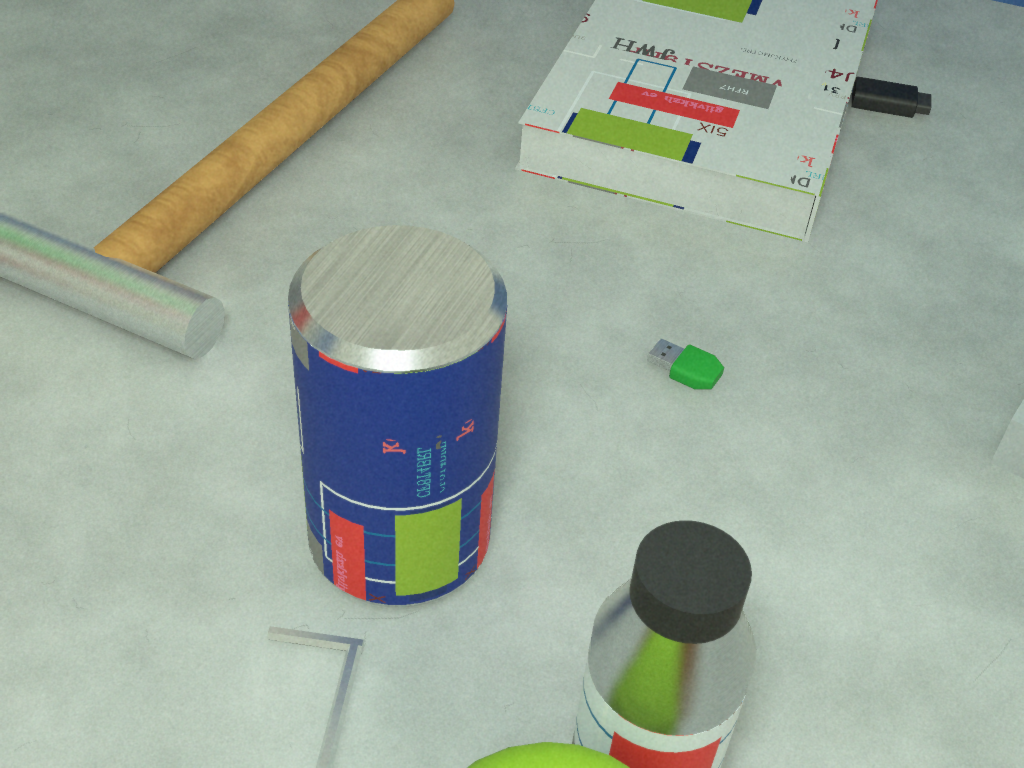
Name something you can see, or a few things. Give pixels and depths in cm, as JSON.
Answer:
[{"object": "can", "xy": [398, 409], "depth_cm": 37.6}, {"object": "USB stick", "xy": [687, 364], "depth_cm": 53.5}]

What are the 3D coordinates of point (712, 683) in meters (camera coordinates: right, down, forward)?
(0.053, 0.078, 0.336)

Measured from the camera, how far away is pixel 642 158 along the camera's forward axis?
614 mm

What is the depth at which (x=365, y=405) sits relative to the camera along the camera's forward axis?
14.79 inches

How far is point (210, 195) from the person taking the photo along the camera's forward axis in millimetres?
577

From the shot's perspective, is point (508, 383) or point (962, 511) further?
point (508, 383)

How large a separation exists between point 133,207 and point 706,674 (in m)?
0.384

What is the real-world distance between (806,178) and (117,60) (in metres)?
0.369

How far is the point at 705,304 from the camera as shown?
575 millimetres

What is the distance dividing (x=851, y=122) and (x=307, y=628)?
419 mm

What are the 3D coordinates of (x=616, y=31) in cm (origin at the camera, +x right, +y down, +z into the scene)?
(5.6, -18.9, 68.8)

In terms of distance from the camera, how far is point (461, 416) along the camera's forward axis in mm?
388

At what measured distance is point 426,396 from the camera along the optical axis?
1.227 ft

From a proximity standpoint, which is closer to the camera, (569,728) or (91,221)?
(569,728)

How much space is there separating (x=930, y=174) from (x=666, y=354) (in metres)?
0.213

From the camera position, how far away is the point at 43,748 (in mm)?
404

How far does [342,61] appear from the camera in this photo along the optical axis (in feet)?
2.148

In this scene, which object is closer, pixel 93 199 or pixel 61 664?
pixel 61 664
